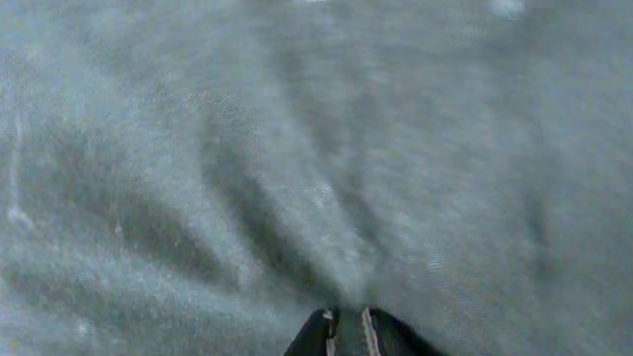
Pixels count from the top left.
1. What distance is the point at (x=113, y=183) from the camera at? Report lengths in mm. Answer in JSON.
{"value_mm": 126}
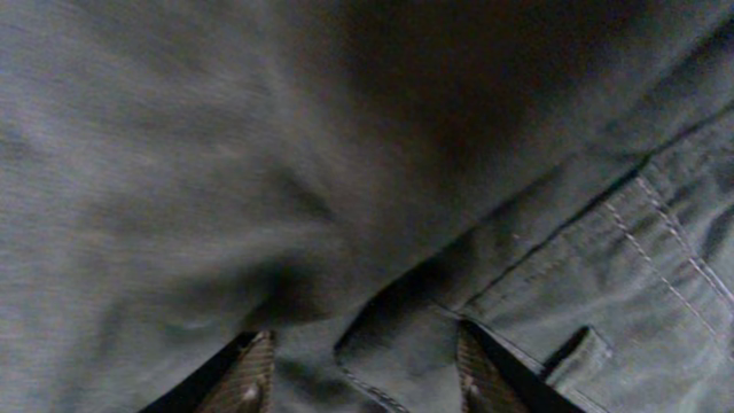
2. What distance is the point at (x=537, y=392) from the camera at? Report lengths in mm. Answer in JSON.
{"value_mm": 60}
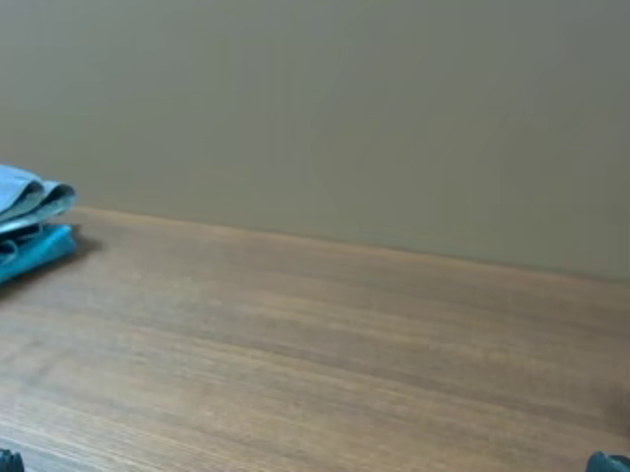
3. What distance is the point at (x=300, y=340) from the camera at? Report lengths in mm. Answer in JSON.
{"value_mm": 482}
